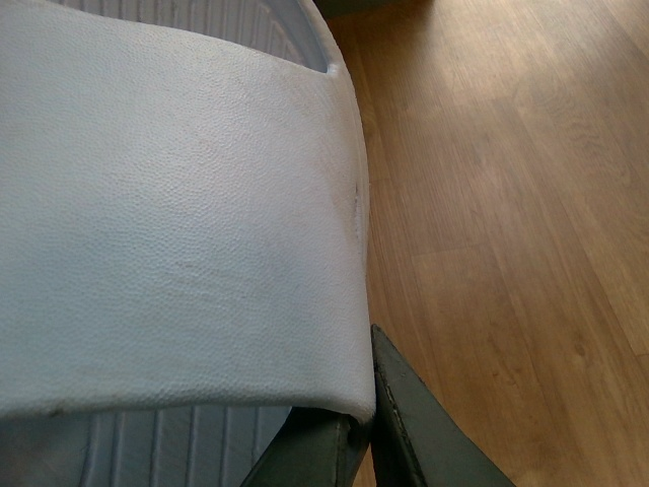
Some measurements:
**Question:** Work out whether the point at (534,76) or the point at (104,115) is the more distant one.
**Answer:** It would be the point at (534,76).

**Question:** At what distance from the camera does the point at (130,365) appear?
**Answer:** 56 mm, roughly.

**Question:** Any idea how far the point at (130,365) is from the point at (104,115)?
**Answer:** They're about 42 mm apart.

